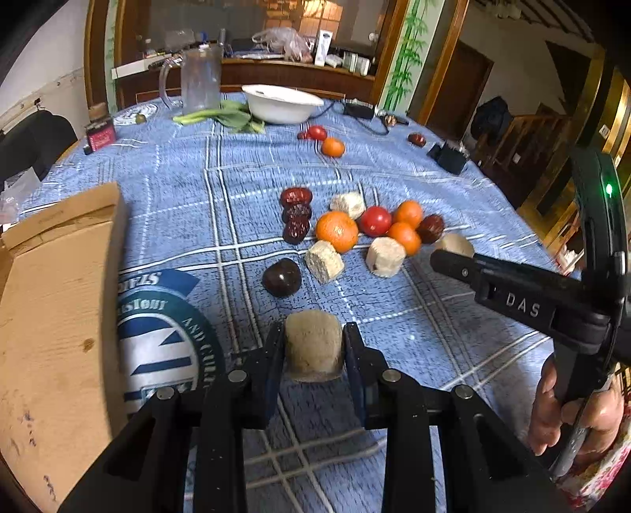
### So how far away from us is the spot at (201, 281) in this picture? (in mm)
Around 166 mm.

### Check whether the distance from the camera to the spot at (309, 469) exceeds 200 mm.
Nope

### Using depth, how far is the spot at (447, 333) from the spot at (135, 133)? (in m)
I'd say 0.546 m.

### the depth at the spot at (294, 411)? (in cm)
Approximately 12.2 cm.

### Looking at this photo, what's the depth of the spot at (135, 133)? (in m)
The camera is 0.303 m from the spot at (135, 133).

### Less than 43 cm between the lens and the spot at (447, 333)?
Yep

